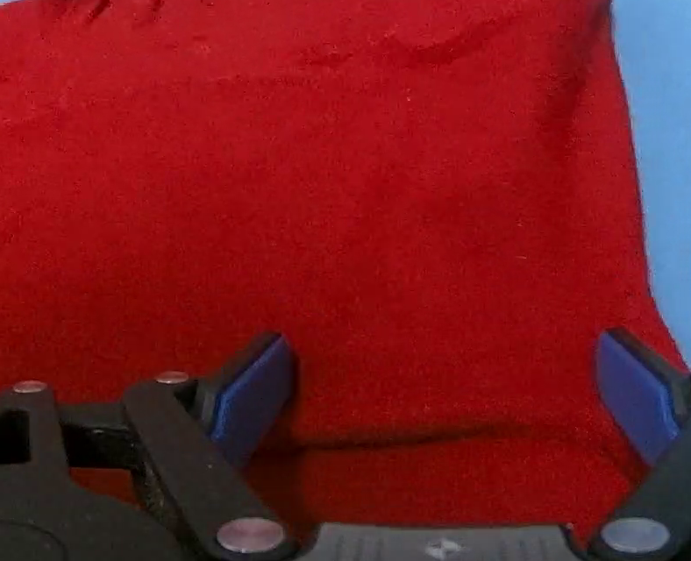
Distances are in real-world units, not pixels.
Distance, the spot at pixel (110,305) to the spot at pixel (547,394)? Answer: 11.8 centimetres
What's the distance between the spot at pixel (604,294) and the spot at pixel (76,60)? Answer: 25.5 centimetres
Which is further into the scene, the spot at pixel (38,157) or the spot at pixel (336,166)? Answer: The spot at pixel (38,157)
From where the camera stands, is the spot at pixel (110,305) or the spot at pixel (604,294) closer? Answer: The spot at pixel (604,294)
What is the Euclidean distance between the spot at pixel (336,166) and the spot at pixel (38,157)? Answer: 13.1 centimetres
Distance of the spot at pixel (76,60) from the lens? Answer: 28.0 centimetres
